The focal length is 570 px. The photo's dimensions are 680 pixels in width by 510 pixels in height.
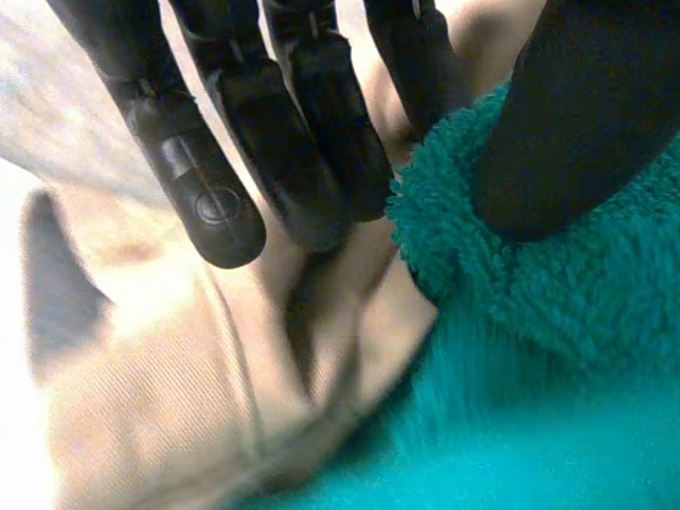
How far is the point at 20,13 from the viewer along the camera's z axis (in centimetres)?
46.9

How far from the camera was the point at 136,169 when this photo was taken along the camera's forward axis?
20.38 inches

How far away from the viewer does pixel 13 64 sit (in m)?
0.480

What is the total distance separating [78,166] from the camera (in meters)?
0.511

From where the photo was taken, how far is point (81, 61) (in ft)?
1.592

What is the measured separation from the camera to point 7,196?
0.453 metres
